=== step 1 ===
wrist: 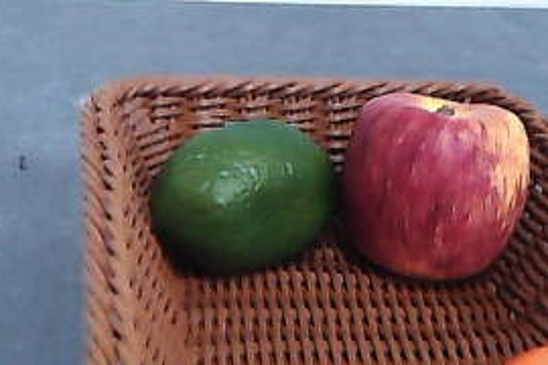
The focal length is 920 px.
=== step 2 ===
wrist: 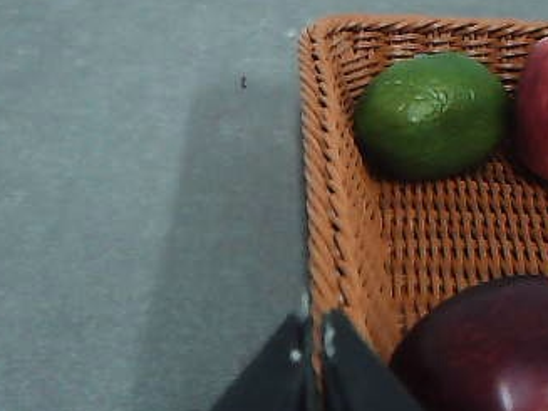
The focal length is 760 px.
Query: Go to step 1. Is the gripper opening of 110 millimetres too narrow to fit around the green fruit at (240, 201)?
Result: no
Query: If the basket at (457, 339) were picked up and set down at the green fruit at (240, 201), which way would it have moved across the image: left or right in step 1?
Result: left
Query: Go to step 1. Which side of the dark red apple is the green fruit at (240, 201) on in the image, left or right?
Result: left
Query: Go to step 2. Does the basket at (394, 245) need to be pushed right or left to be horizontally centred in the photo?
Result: left
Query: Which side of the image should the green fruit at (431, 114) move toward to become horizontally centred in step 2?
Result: left
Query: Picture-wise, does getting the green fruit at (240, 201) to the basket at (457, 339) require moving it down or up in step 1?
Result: down
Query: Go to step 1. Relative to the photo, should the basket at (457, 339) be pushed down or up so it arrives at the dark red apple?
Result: up
